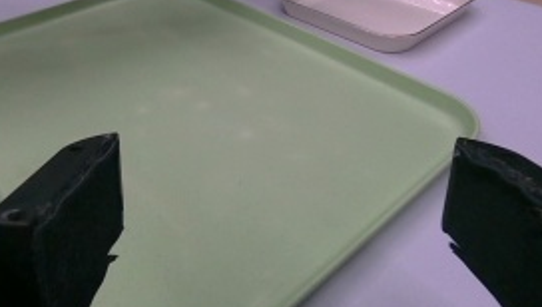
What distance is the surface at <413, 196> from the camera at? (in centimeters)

23.8 centimeters

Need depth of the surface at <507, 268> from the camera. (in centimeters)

8.2 centimeters

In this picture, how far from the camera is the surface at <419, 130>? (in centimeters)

28.7 centimeters

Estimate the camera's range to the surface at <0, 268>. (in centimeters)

6.1 centimeters

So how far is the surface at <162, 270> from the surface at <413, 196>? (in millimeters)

135 millimeters

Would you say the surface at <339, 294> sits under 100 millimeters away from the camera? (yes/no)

No

